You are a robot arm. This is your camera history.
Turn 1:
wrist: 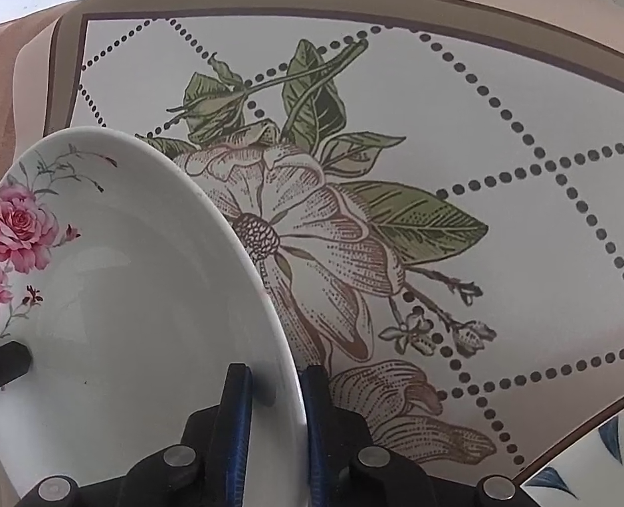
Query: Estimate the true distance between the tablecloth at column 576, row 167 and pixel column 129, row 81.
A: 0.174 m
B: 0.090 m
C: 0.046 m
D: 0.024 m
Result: A
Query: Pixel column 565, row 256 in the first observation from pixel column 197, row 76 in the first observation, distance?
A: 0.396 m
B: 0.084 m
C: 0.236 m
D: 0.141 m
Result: D
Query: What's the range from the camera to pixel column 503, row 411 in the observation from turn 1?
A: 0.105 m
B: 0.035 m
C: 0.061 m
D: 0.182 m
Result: A
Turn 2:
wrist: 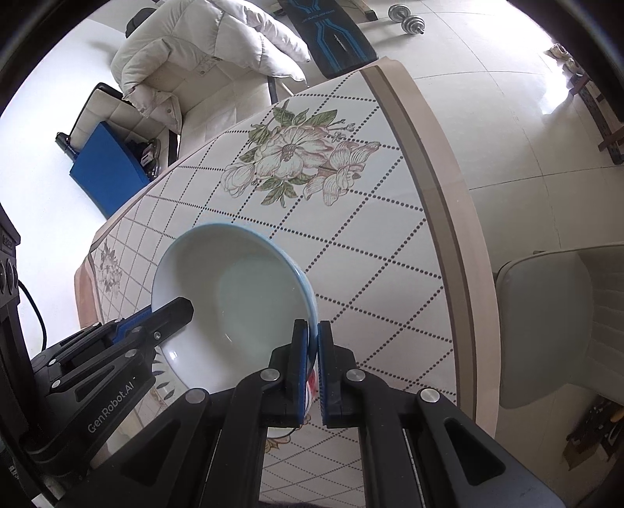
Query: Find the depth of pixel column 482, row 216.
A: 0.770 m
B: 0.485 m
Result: A
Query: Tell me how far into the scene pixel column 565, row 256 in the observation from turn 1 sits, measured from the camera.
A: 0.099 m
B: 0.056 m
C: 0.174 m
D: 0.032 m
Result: A
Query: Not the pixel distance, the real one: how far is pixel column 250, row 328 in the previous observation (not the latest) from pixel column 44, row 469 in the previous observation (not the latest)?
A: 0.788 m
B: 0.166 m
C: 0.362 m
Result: B
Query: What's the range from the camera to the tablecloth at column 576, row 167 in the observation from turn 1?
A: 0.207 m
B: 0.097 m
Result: B
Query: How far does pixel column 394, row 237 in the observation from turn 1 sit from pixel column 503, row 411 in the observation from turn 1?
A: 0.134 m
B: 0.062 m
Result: B
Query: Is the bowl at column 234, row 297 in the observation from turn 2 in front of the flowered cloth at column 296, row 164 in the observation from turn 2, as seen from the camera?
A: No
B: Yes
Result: B
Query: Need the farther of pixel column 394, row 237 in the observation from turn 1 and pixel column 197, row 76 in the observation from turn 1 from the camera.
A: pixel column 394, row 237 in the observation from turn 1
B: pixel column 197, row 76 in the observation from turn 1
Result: B
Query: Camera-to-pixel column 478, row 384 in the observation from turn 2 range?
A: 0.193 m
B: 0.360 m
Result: A
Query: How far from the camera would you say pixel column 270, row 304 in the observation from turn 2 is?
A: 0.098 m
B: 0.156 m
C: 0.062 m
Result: B
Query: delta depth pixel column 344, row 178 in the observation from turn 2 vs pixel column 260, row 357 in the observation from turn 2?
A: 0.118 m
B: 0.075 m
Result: B
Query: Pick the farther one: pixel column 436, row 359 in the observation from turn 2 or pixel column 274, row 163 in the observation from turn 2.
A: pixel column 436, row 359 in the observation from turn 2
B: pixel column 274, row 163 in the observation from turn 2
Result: B
